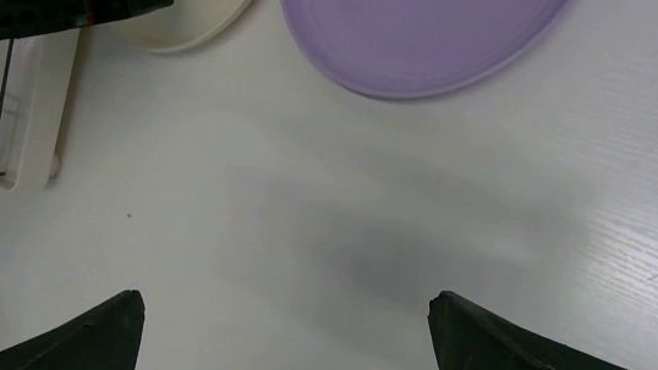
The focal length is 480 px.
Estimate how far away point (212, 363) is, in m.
0.395
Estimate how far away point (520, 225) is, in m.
0.288
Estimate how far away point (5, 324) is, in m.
0.528
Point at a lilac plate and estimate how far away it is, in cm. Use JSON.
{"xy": [432, 6], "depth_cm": 30.7}
